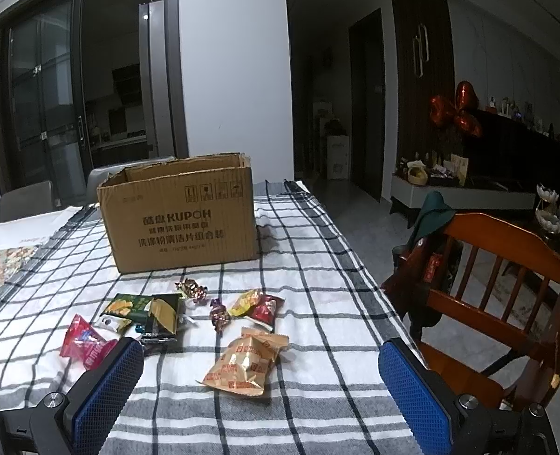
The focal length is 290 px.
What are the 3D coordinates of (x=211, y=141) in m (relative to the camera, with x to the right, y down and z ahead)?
(-0.377, -0.489, 1.543)

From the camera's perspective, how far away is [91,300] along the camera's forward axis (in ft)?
1.169

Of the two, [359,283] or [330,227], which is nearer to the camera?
[359,283]

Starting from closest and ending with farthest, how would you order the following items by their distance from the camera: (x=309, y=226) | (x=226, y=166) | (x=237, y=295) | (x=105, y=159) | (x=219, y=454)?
(x=219, y=454) < (x=237, y=295) < (x=226, y=166) < (x=309, y=226) < (x=105, y=159)

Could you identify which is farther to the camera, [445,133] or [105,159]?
[105,159]

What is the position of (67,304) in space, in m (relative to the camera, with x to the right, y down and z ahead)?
(-0.326, 0.112, 0.342)

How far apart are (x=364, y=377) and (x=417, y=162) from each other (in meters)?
2.407

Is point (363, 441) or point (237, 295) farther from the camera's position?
point (237, 295)

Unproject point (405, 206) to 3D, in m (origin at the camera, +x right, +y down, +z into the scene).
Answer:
(1.143, -0.208, 2.455)

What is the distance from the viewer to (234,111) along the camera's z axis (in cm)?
148.8

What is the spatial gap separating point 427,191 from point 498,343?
1441 millimetres

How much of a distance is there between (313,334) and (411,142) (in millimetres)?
2586

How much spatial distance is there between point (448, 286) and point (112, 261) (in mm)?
705

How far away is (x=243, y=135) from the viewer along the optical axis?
1.554 m

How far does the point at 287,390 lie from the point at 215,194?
27.6cm

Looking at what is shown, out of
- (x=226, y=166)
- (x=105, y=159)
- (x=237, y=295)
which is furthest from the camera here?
(x=105, y=159)

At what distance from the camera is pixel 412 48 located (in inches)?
79.93

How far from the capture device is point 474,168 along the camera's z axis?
2.378 m

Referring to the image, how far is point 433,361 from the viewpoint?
0.508m

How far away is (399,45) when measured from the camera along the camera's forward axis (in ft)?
6.708

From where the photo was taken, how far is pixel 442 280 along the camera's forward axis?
536 millimetres

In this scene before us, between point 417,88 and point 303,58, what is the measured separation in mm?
1997

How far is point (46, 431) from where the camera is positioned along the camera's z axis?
39mm
